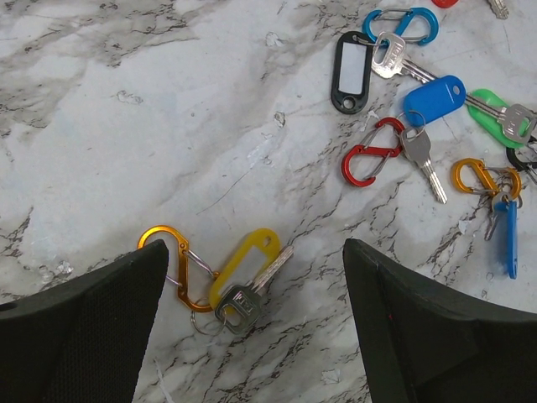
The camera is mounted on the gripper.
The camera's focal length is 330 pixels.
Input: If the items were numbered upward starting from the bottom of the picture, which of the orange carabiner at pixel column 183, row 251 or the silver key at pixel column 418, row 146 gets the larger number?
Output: the silver key
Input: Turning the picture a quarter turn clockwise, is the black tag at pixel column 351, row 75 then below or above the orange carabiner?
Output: below
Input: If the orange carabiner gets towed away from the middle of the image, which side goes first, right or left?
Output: left
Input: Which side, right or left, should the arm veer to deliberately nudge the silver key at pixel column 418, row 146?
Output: right
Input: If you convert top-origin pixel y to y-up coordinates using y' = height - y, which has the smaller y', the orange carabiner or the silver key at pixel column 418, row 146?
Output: the orange carabiner
